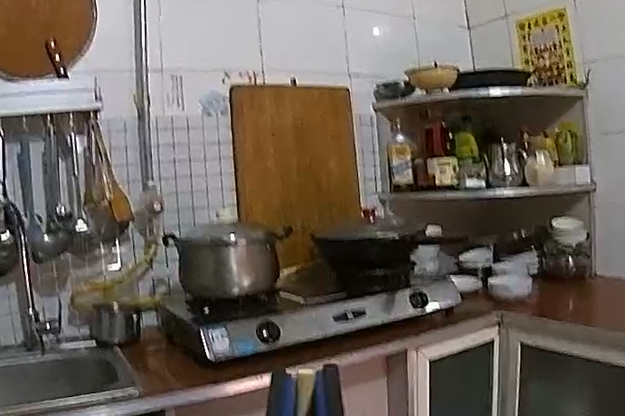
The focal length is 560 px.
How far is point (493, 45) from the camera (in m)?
2.02
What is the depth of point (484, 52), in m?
2.07
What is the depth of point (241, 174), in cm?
165.2
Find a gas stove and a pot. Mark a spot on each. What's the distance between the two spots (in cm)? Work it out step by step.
Gas stove: at (310, 309), depth ≈ 123.6 cm
Pot: at (225, 260), depth ≈ 125.6 cm
Difference in the image plane ≈ 22.1 cm
Depth difference = 125.6 - 123.6 = 2.0 cm
Total distance = √(difference in the image plane² + depth difference²) = √(22.1² + 2.0²) = 22.2 cm
